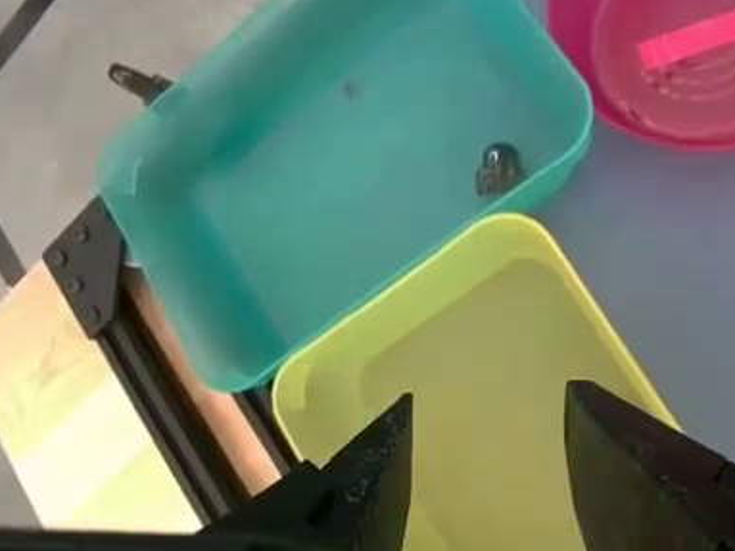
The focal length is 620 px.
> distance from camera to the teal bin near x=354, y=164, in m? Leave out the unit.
0.312
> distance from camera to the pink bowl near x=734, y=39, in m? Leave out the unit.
0.245
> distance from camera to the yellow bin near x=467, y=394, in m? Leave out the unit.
0.282
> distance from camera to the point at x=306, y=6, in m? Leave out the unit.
0.265
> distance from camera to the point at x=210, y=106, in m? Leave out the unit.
0.295
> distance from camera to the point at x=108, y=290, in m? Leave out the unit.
0.345
